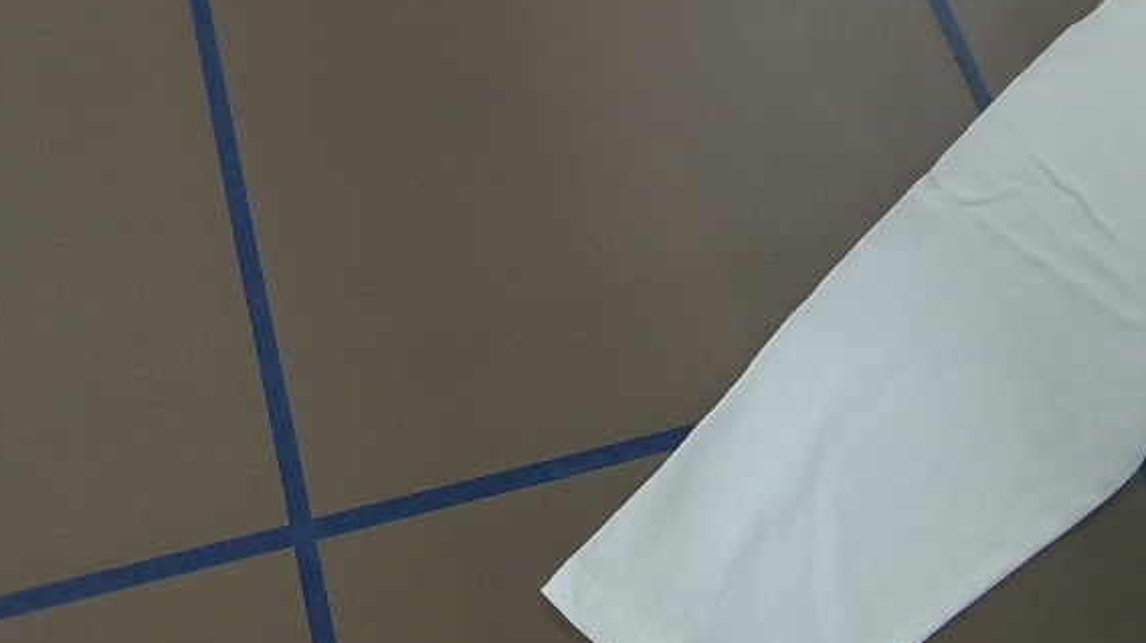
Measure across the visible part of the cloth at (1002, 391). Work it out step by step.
Physical size ≈ 16.8 cm
Edges: (855, 249), (1109, 495)
Apparent size = √((1109 - 855)² + (495 - 249)²) = 354 px
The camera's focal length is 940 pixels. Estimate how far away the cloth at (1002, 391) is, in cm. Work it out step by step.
Depth = focal length × physical size / apparent size = 940 × 16.8 / 354 = 44.6 cm
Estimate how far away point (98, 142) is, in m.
0.469
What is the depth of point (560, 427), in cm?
44.2
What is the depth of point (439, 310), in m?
0.455
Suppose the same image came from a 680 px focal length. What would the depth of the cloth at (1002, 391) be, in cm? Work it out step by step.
Depth = focal length × physical size / apparent size = 680 × 16.8 / 354 = 32.3 cm
